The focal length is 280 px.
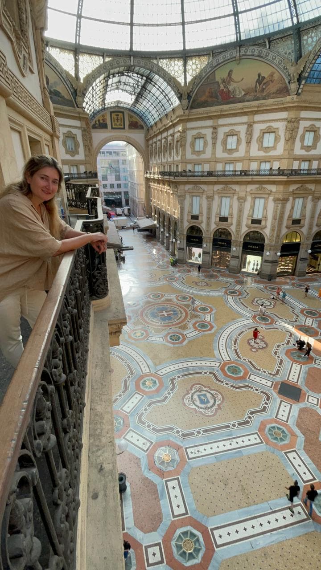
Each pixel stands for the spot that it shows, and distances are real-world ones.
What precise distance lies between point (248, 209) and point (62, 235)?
2014 cm

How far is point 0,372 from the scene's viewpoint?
104 inches

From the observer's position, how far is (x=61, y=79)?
66.7 ft

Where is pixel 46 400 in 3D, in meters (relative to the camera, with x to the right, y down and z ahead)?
(-0.51, 0.51, 1.22)

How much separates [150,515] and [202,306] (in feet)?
37.6

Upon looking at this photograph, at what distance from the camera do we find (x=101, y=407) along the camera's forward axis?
9.69ft

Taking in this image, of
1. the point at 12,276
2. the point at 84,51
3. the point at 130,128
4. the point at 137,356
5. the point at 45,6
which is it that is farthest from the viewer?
the point at 130,128

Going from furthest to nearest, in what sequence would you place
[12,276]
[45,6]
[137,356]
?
[137,356] → [45,6] → [12,276]

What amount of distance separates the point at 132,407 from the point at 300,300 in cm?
1297

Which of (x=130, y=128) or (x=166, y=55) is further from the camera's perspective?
(x=130, y=128)

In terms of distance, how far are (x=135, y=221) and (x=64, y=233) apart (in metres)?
43.1

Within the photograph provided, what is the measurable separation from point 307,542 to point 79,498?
726 cm

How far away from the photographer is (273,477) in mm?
7531

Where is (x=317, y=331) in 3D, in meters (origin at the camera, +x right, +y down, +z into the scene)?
(8.05, 2.36, 14.11)

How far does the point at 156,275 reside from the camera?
22094 millimetres

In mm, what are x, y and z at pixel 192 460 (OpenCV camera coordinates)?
(942, 5112, 8023)

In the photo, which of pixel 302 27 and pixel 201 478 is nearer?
pixel 201 478

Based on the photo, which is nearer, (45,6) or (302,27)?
(45,6)

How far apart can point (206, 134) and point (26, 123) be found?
18383 mm

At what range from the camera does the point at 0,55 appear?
405 cm

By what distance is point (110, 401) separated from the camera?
3102 millimetres

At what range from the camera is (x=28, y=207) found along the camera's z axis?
2.07m

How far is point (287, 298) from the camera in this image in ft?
58.4
